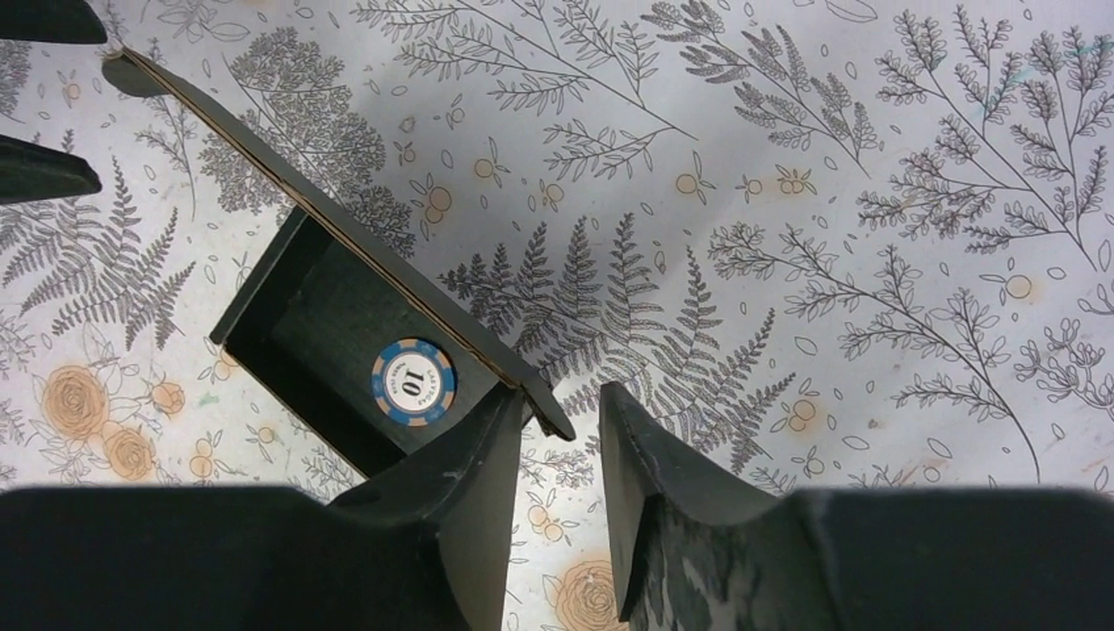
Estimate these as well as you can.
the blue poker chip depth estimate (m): 0.257
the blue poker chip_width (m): 0.039
